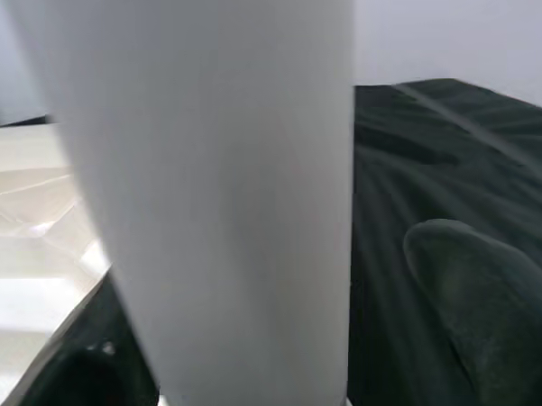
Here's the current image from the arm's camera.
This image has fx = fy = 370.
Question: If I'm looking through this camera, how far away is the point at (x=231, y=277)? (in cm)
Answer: 6.1

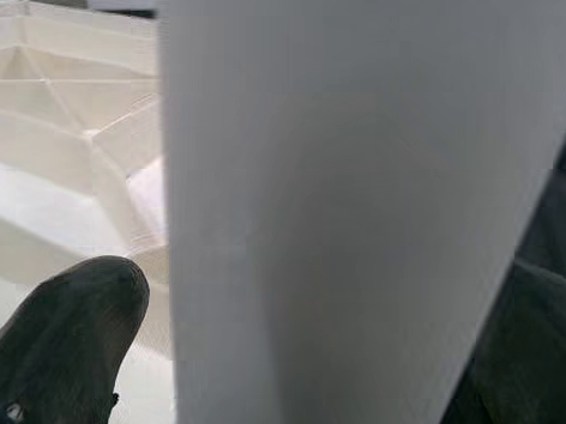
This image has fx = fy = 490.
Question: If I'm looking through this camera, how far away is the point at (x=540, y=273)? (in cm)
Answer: 7.8

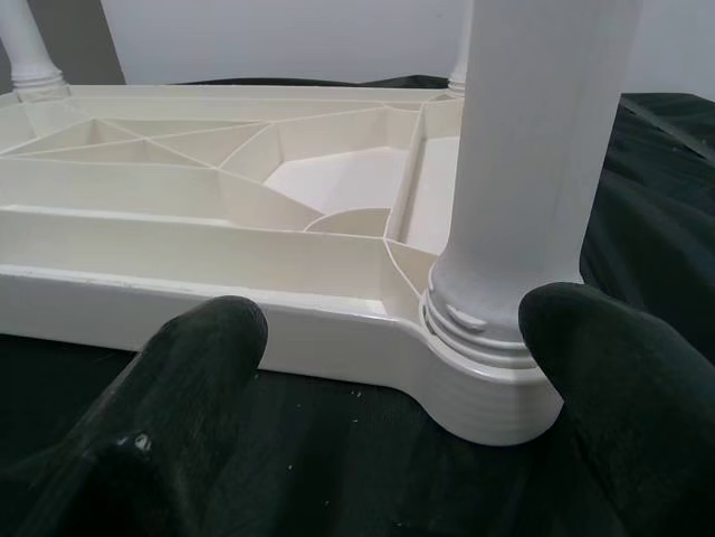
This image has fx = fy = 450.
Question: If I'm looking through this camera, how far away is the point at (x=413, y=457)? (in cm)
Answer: 13.3

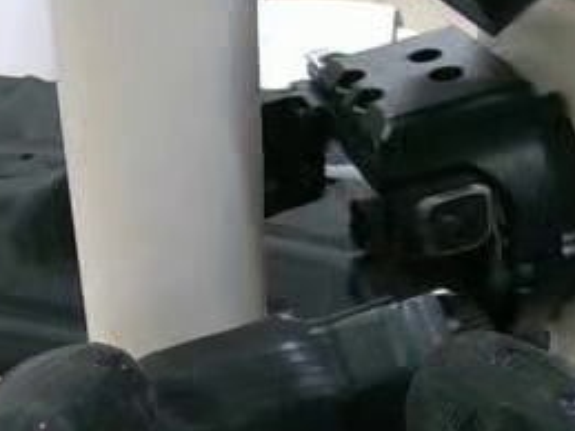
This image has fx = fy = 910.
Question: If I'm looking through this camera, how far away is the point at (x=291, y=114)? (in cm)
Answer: 18.9

